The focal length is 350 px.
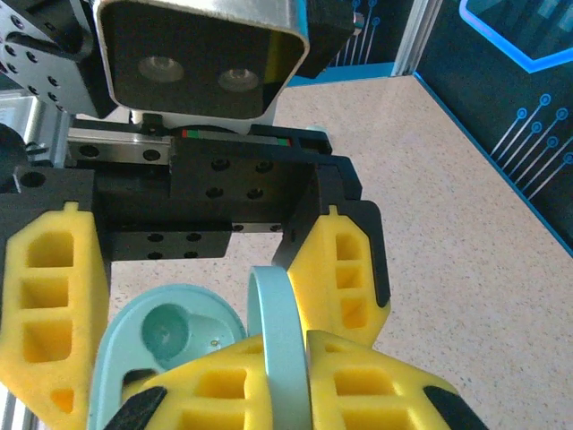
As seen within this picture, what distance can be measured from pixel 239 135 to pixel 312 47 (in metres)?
0.048

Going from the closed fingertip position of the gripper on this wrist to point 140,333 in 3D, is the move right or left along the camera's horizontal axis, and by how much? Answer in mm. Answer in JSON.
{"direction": "left", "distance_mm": 41}

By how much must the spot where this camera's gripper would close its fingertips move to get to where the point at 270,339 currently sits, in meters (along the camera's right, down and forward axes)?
(-0.005, -0.011, -0.023)

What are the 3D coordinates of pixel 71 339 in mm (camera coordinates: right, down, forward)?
(-57, 32, 92)

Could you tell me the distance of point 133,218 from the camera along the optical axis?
5.27 inches

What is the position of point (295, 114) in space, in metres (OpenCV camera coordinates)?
(0.016, -0.201, 0.676)

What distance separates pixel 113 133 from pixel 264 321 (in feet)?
0.284

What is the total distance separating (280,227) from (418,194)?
0.464m

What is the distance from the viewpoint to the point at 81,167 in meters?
0.120

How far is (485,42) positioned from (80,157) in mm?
739

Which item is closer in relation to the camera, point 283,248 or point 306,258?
point 306,258

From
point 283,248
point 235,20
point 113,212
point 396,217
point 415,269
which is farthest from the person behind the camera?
point 396,217

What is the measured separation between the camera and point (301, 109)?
2.247 ft

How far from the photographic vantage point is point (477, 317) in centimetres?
44.7

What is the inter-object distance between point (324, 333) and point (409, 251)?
447 mm

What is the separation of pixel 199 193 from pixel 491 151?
683 millimetres

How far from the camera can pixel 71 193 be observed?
0.101m

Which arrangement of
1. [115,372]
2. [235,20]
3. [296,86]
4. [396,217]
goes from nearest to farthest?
[235,20], [115,372], [396,217], [296,86]

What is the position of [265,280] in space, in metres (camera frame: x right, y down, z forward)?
(-0.005, 0.014, 0.079)

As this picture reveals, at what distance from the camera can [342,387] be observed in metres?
0.071

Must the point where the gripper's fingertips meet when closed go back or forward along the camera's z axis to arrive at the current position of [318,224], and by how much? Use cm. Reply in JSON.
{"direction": "forward", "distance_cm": 3.0}

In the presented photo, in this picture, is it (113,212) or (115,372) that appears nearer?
(115,372)

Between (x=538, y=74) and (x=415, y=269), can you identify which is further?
(x=538, y=74)

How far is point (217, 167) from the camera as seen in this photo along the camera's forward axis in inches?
4.85

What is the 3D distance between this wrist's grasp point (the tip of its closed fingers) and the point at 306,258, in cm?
4.4

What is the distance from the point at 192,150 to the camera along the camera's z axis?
116 millimetres

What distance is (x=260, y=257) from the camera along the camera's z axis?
477 millimetres
